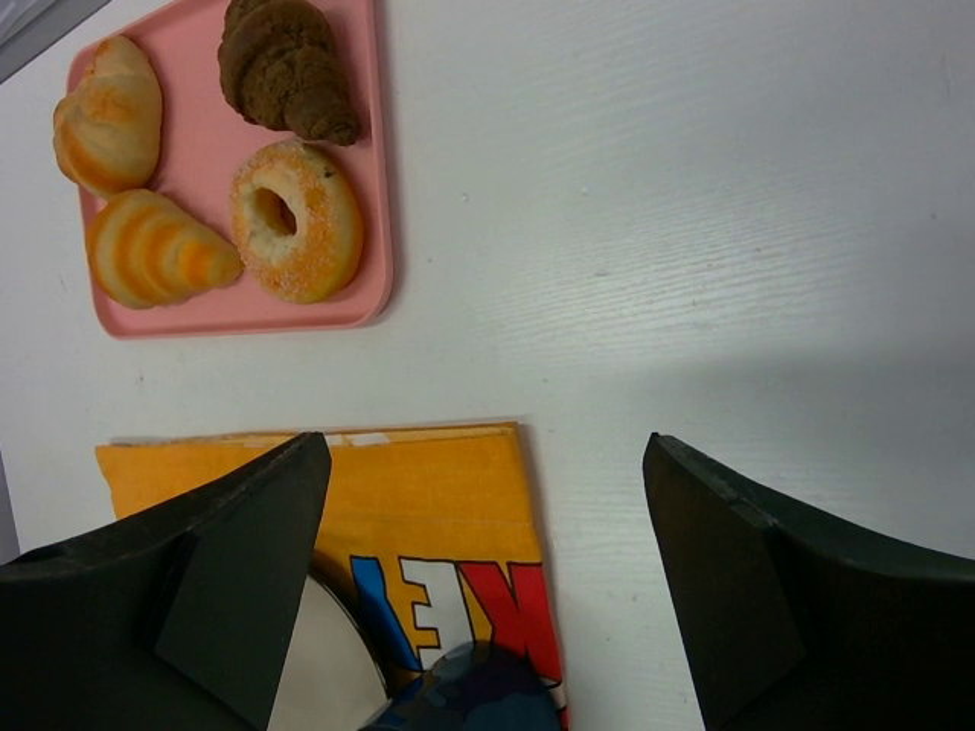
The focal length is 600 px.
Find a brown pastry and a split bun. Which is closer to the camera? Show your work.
Brown pastry: at (287, 64), depth ≈ 31.1 cm
Split bun: at (107, 111), depth ≈ 39.4 cm
Compare the depths: 31.1 < 39.4
Closer: brown pastry
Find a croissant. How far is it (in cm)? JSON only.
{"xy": [154, 252], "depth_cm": 38.6}
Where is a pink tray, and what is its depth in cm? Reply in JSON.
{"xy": [374, 183], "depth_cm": 33.5}
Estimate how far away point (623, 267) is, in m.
0.275
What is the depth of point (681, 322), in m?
0.265
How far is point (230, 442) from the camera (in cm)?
42.0
